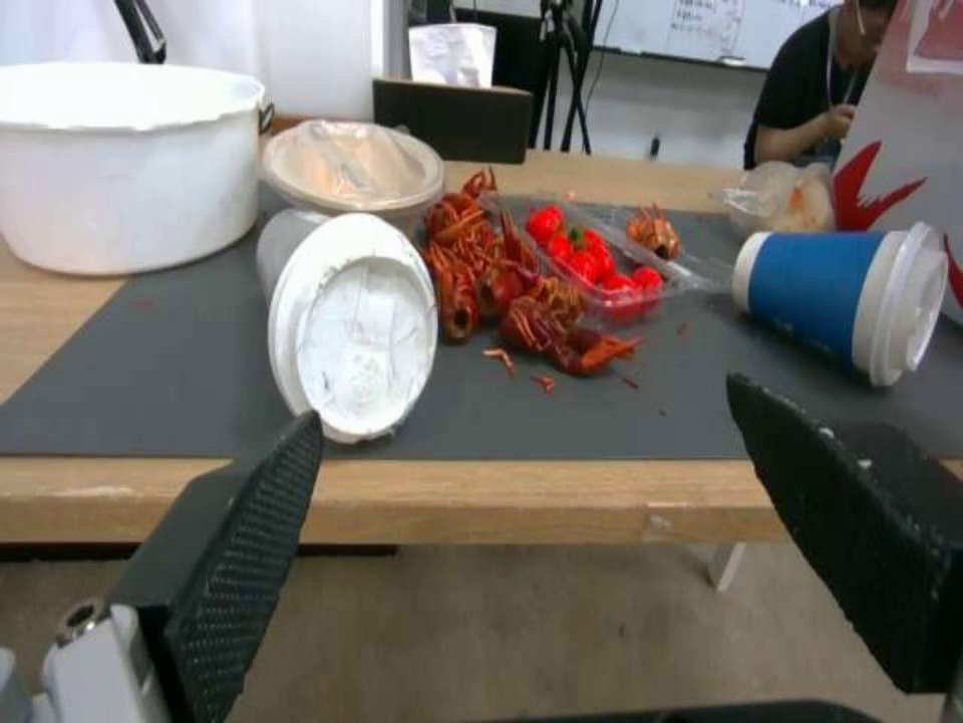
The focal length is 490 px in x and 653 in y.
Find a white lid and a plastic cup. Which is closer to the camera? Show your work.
White lid: pixel (352, 322), depth ~ 27.1 cm
Plastic cup: pixel (858, 297), depth ~ 33.6 cm
Compare the depths: 27.1 < 33.6
Closer to the camera: white lid
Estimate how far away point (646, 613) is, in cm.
114.7
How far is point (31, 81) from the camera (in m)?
0.412
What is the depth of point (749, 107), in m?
2.992
